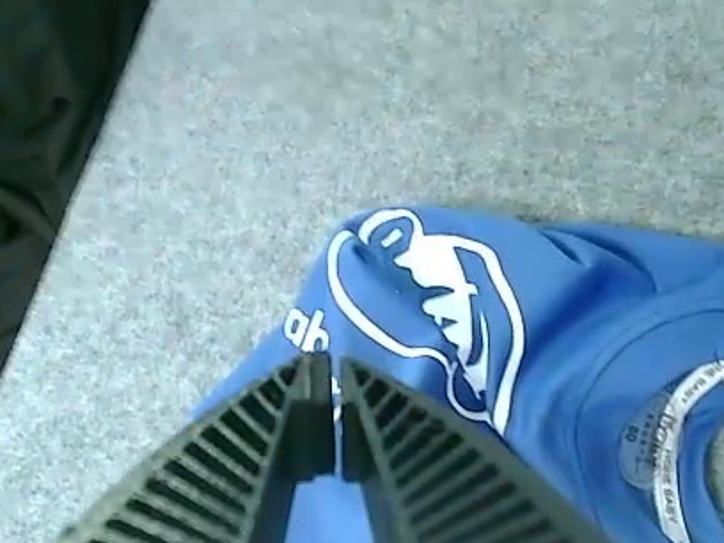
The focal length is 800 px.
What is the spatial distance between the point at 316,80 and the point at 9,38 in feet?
0.572

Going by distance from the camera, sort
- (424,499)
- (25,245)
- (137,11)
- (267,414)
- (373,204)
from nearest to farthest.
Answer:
1. (424,499)
2. (267,414)
3. (373,204)
4. (137,11)
5. (25,245)

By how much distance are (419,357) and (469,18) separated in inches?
7.55

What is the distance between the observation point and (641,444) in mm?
310

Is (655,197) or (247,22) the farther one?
(247,22)

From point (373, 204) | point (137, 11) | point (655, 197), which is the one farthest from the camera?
point (137, 11)

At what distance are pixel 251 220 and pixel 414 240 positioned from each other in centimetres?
11.6

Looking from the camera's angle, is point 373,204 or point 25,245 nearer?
point 373,204

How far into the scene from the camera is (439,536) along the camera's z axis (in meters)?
0.092

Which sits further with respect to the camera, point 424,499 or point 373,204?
point 373,204

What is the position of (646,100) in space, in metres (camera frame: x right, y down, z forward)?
(0.129, -0.078, 0.357)

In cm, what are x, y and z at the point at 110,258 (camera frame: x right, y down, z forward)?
(-14.1, -0.8, 45.3)

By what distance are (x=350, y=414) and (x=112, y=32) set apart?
1.382 feet

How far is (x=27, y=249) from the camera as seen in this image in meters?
0.807

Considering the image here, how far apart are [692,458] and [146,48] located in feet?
1.221

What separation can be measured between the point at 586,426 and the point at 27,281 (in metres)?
0.648

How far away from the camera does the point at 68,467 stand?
42.8cm

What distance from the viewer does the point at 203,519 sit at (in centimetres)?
9.5

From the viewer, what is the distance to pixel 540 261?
1.030ft

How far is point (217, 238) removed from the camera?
428mm

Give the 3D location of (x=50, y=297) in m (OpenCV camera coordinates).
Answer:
(-0.177, 0.014, 0.462)

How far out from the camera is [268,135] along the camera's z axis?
433 mm

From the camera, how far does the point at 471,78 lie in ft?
1.292
